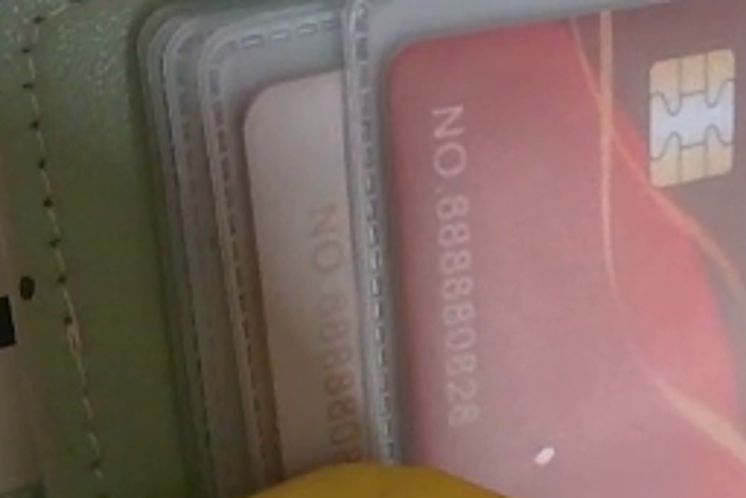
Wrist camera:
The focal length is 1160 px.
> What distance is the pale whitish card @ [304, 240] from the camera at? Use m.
I'd estimate 0.087 m.
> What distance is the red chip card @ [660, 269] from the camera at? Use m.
I'd estimate 0.101 m.
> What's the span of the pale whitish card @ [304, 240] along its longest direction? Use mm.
around 31 mm
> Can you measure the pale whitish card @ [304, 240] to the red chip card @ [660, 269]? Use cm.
Close to 3.3 cm.
